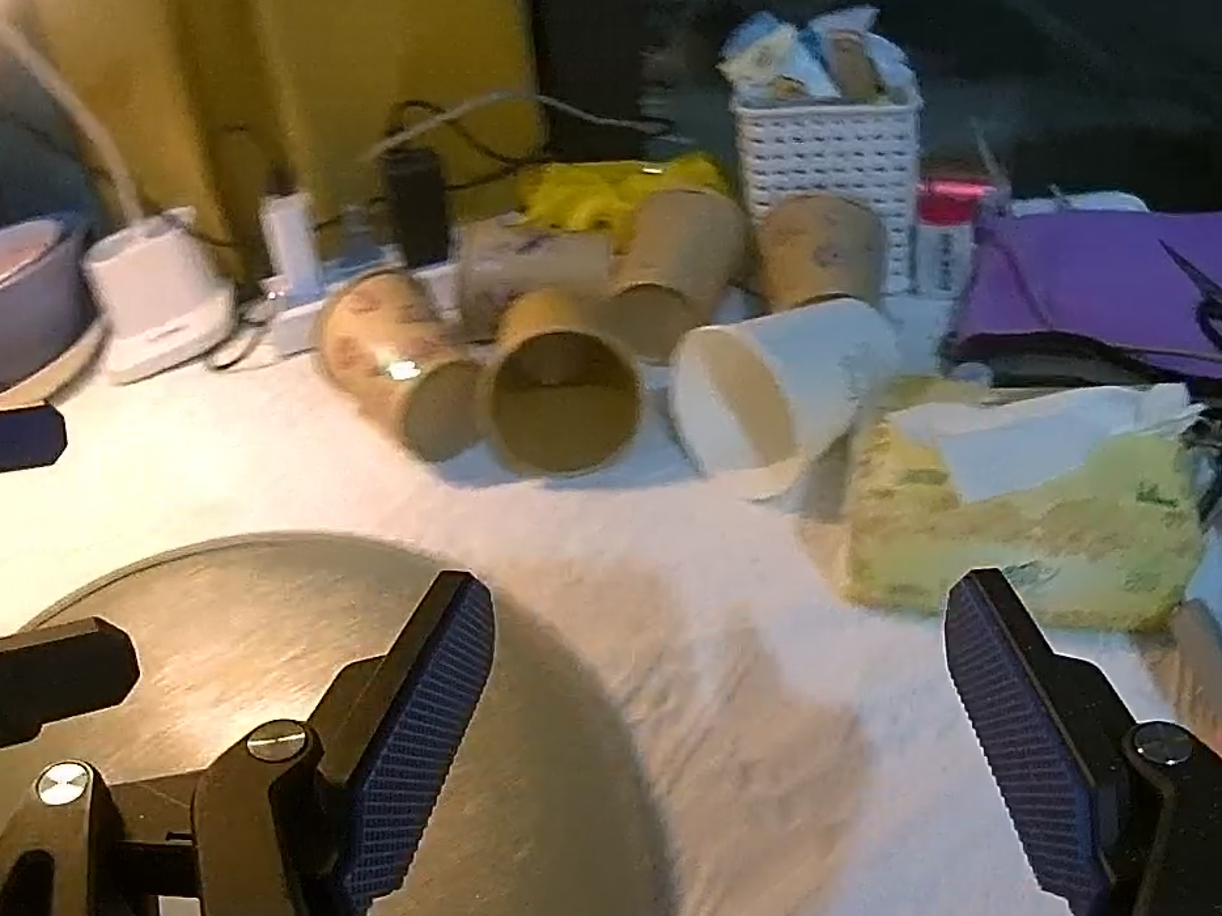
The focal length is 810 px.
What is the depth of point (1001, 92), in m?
0.638
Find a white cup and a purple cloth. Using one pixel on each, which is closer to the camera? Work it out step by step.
White cup: pixel (763, 393), depth ≈ 31.4 cm
Purple cloth: pixel (1104, 281), depth ≈ 39.1 cm
Comparison: 31.4 < 39.1
Answer: white cup
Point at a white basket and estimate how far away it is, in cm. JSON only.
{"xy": [857, 151], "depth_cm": 42.0}
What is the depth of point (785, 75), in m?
0.428
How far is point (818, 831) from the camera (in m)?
0.202
